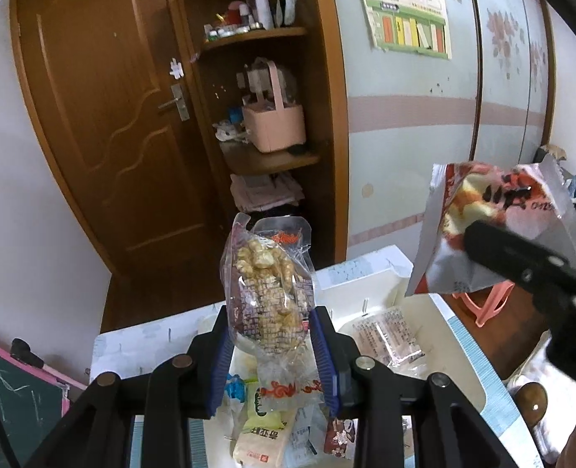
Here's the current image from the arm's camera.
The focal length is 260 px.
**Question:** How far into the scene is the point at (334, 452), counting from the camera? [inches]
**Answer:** 8.0

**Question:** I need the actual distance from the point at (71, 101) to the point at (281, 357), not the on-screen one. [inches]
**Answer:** 56.5

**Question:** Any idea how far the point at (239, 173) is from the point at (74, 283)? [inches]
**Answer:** 40.4

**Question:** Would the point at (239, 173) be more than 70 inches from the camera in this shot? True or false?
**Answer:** false

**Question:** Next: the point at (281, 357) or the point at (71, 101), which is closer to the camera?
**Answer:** point at (281, 357)

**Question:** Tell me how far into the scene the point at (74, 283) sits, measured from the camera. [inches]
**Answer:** 37.5

